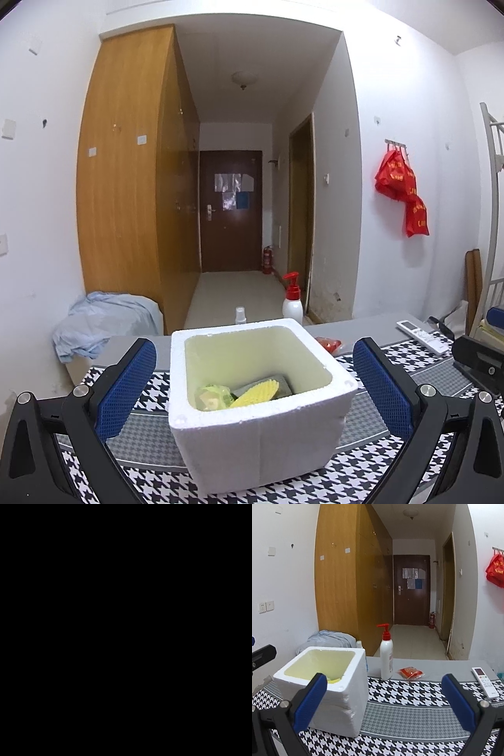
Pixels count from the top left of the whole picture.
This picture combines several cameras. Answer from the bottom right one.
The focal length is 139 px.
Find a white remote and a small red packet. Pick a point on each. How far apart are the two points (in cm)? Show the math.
White remote: at (484, 682), depth ≈ 37.4 cm
Small red packet: at (410, 673), depth ≈ 47.8 cm
Offset in the image plane ≈ 26.6 cm
Depth offset = 47.8 - 37.4 = 10.4 cm
Straight-line distance = √(offset in the image plane² + depth offset²) = √(26.6² + 10.4²) = 28.6 cm
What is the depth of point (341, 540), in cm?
127.3
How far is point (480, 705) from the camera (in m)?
0.061
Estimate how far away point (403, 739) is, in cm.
25.1
